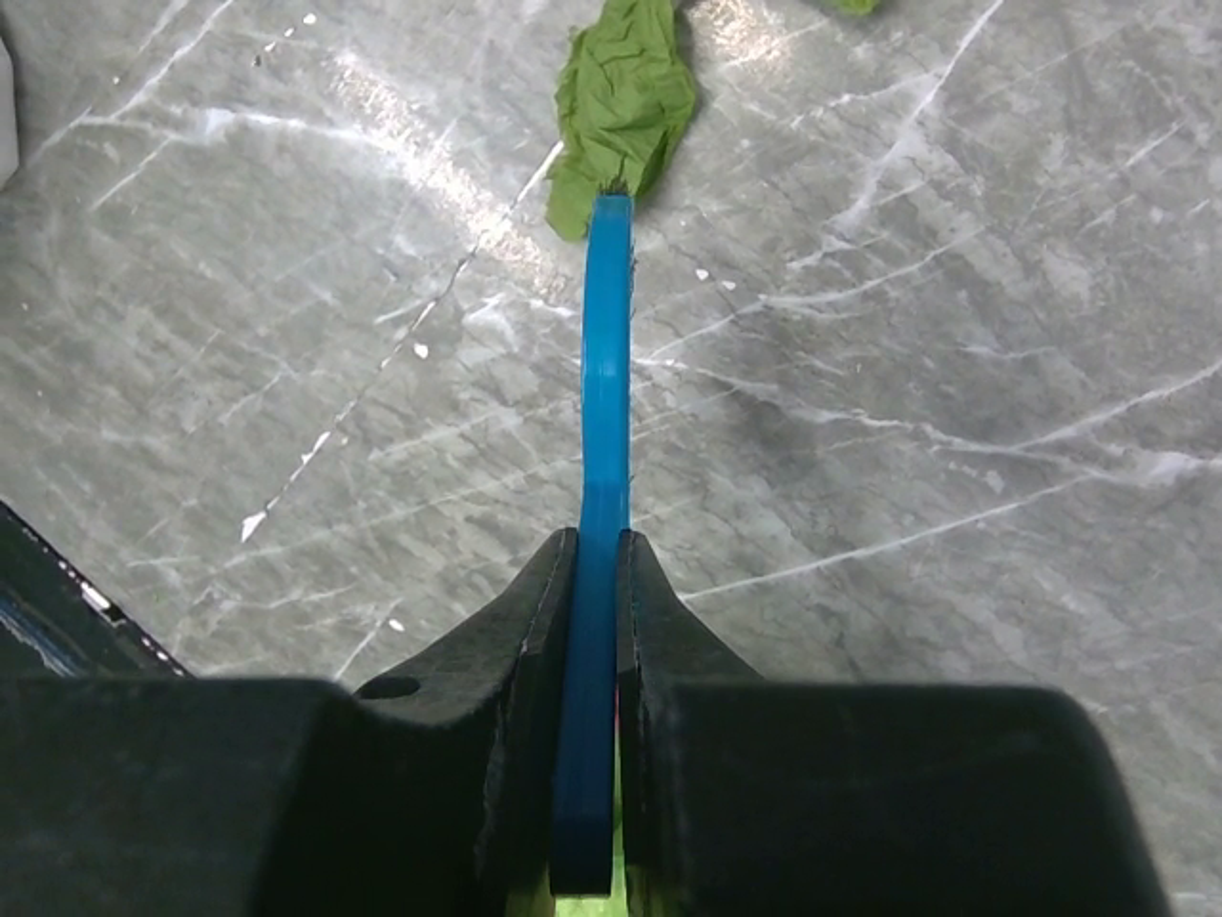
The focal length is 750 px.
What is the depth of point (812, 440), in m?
0.288
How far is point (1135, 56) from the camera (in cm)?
22.2
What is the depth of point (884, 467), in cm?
28.4
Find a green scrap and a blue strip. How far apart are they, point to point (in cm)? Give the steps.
Green scrap: at (625, 96), depth ≈ 24.7 cm
Blue strip: at (592, 864), depth ≈ 10.2 cm
Gap in the image plane ≈ 17.4 cm
Depth gap = 24.7 − 10.2 = 14.5 cm
Distance = √(gap in the image plane² + depth gap²) = √(17.4² + 14.5²) = 22.6 cm
